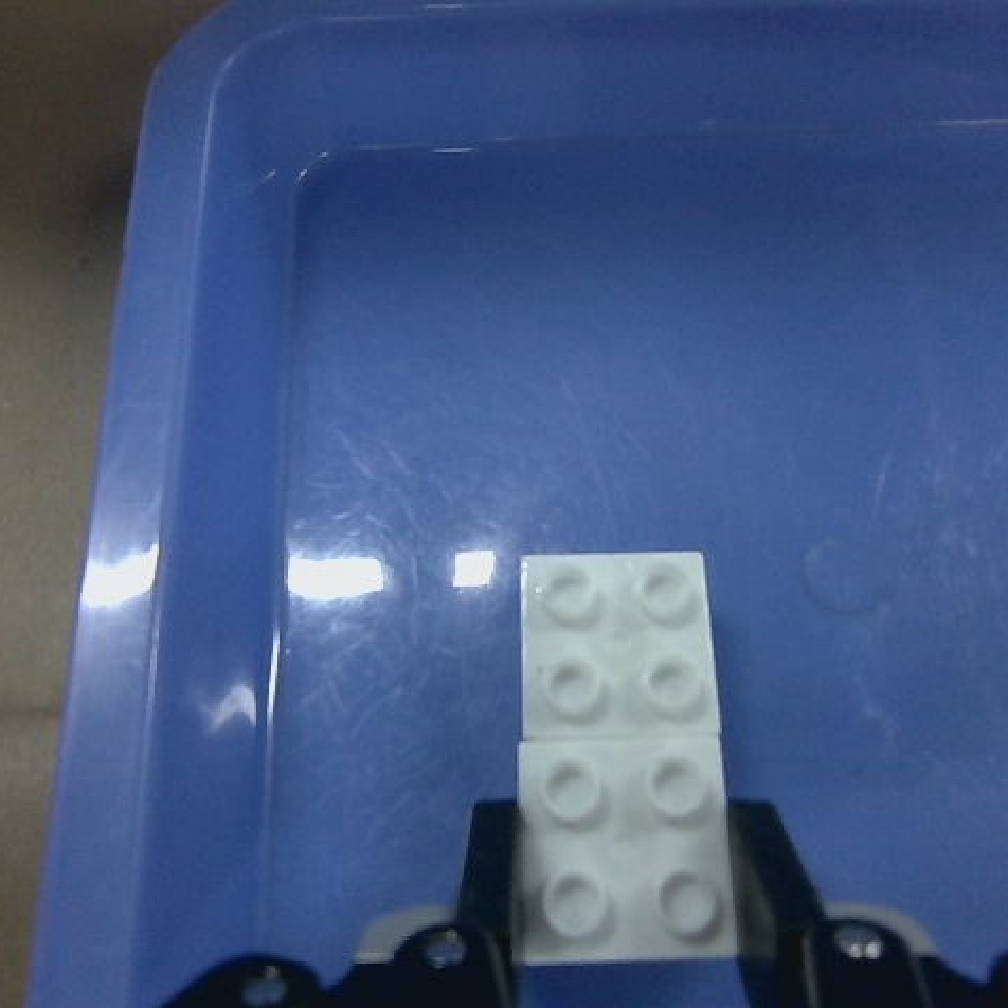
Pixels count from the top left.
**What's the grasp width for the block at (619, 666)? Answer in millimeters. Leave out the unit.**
31

